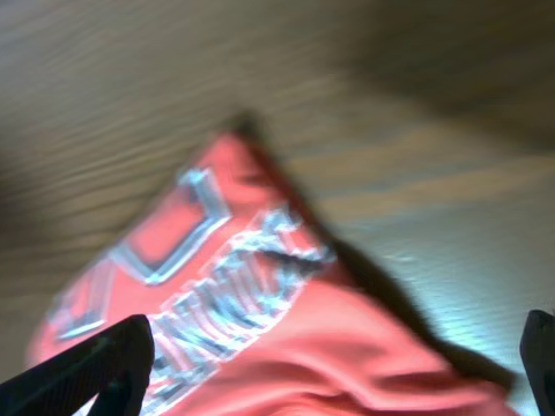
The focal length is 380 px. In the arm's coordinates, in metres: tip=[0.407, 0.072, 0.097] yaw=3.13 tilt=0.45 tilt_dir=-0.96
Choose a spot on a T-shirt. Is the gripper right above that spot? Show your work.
T-shirt: pixel (280, 344)
Going straight down, the gripper lands at: (389, 260)
Offset right in the image: about -0.054 m
Offset up in the image: about -0.047 m
Image right, in the arm's axes = (cos(yaw), sin(yaw)) = (cos(3.13), sin(3.13)) = (-1.000, 0.012)
Image up, in the arm's axes = (-sin(yaw), cos(yaw)) = (-0.012, -1.000)
Move = offset right * image right + offset up * image up = -0.054 * (-1.000, 0.012) + (-0.047) * (-0.012, -1.000) = (0.055, 0.046) m
New position = tip + move = (0.407, 0.072) + (0.055, 0.046) = (0.462, 0.118) m
Length of the move = sqrt(0.055^2 + 0.046^2) = 0.072 m
Lined up (within 0.02 m)? 0.072 >= 0.02, so no
